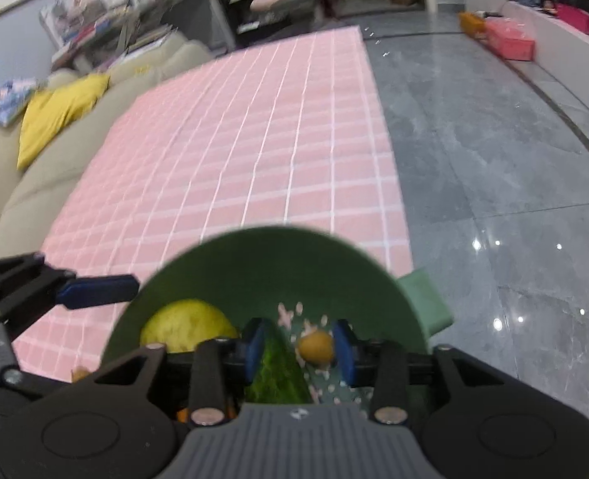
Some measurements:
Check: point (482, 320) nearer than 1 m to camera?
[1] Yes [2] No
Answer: [1] Yes
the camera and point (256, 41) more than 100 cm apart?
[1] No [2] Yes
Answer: [2] Yes
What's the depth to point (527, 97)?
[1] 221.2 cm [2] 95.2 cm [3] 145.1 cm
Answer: [2] 95.2 cm
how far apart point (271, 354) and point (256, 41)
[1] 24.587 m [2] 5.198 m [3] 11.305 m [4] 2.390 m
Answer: [4] 2.390 m
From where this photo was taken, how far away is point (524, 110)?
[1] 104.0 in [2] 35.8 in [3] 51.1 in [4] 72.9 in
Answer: [2] 35.8 in
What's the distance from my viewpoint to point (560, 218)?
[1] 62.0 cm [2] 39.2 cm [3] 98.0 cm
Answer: [1] 62.0 cm
